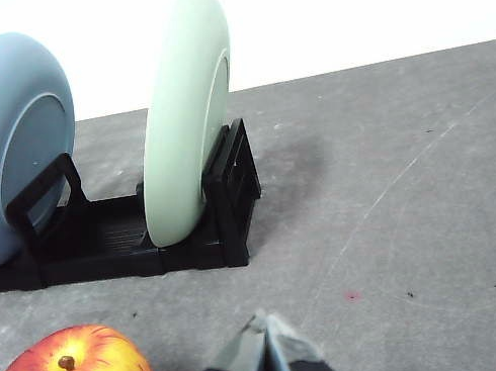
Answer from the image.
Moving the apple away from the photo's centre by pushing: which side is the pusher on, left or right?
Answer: right
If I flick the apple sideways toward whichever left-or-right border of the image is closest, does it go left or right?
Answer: left
